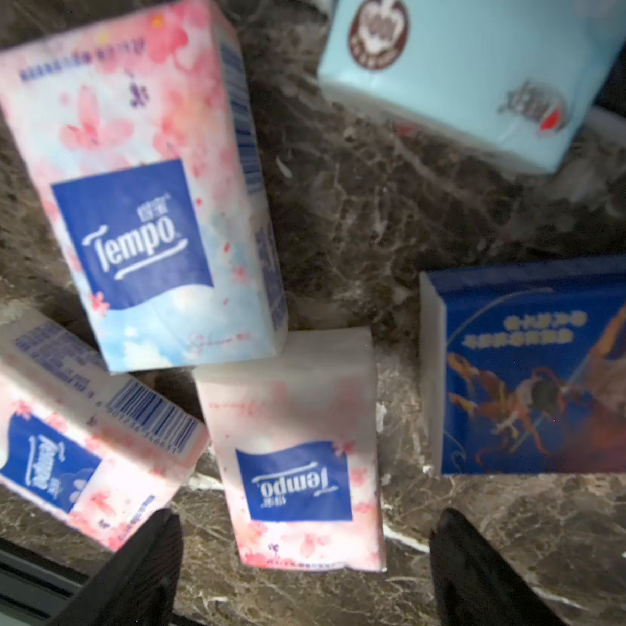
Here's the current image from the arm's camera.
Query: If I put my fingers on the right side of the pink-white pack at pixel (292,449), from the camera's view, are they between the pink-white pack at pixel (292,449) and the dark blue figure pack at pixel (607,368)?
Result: Yes
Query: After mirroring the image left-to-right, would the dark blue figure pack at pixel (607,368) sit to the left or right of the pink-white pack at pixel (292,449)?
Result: Left
